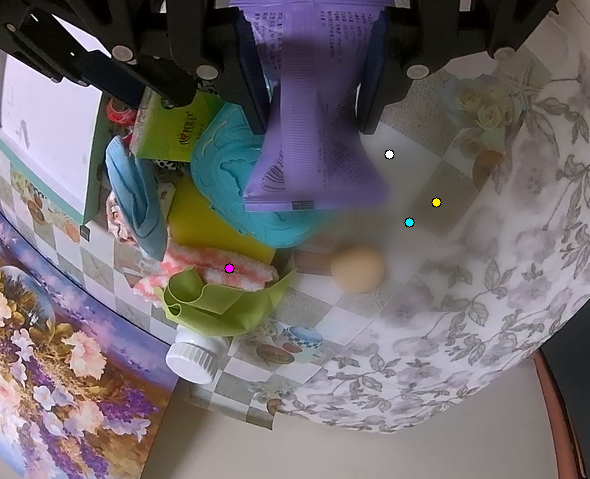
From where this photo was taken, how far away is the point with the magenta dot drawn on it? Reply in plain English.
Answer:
Somewhere near 240 mm.
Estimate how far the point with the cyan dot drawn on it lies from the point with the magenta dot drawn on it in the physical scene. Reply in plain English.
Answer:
Best guess: 160 mm.
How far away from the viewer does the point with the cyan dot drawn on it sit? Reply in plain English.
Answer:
Around 242 mm.
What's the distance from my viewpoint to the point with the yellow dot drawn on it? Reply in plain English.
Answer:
Depth: 227 mm.
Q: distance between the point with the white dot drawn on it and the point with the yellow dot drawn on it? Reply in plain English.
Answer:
Just about 62 mm.
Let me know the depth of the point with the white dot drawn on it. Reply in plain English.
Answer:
Approximately 211 mm.
